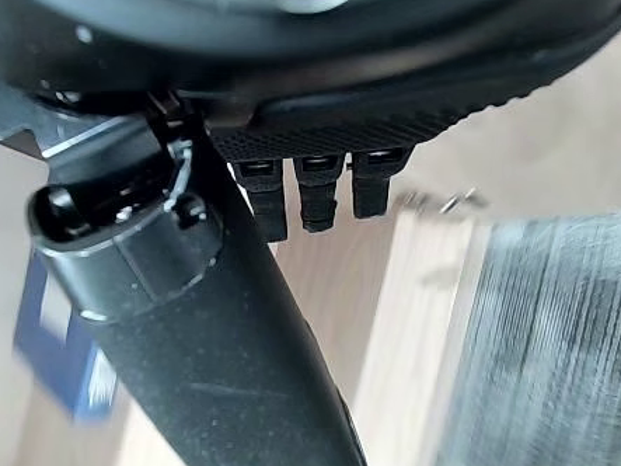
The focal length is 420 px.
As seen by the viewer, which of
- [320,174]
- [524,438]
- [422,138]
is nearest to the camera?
[422,138]

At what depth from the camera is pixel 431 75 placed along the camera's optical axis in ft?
0.193

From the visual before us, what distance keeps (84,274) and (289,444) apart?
0.040m

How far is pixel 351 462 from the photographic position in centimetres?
7.3

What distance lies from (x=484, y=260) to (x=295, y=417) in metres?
0.589

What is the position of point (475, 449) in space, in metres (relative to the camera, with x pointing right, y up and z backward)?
(0.211, -0.280, -0.562)

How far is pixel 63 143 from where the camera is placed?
0.055 meters

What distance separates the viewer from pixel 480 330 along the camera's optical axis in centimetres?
58.9

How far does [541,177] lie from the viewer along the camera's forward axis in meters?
0.421

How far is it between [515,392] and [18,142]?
61.3 cm

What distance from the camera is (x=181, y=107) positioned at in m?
0.058

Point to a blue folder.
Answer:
(60,347)

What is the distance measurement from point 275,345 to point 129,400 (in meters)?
0.275

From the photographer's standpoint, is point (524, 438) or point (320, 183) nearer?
point (320, 183)

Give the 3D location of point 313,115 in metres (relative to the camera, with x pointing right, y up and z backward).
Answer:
(0.000, 0.018, -0.066)

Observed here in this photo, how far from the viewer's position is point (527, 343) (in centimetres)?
55.6

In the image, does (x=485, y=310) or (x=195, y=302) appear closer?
(x=195, y=302)

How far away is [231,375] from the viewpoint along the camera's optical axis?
5.8 cm
